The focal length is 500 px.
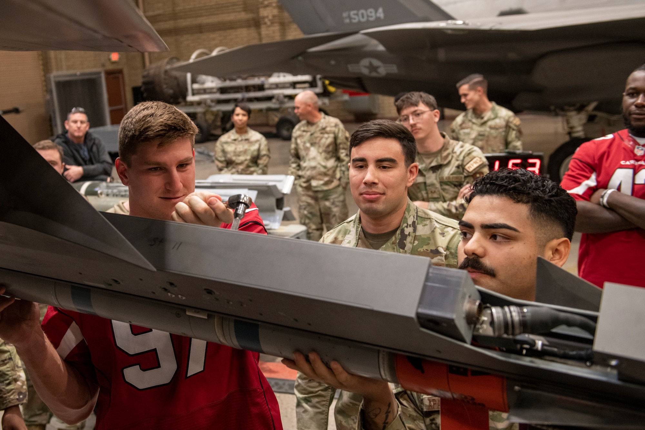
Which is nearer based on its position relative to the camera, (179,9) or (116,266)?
(116,266)

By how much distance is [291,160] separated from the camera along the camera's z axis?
22.8 ft

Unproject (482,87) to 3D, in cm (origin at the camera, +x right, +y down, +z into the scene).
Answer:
(205, -163, 641)

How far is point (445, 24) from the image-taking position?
25.9 ft

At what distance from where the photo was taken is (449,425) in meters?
1.19

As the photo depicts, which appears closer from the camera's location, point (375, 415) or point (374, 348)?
point (374, 348)

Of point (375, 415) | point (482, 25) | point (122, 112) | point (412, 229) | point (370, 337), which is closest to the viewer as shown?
point (370, 337)

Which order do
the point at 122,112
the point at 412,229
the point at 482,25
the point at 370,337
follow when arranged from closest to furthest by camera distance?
the point at 370,337 < the point at 412,229 < the point at 482,25 < the point at 122,112

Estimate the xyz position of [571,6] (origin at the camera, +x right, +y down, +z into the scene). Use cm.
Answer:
(376, -314, 755)

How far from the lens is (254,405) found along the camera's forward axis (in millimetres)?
1626

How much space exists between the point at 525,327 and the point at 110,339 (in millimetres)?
1260

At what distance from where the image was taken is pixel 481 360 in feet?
3.27

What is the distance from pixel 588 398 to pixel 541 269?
0.28m

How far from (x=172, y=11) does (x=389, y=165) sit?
61.2 feet

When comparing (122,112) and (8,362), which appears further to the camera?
(122,112)

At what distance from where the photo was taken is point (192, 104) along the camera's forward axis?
15547 mm

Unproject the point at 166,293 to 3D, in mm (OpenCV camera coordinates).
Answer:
(-384, 194, 1233)

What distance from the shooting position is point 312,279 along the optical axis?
1.00 metres

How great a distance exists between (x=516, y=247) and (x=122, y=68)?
64.8 ft

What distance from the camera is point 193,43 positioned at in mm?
18906

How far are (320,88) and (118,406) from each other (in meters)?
12.8

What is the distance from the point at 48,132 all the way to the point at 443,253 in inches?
647

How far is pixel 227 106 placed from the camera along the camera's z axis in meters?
14.5
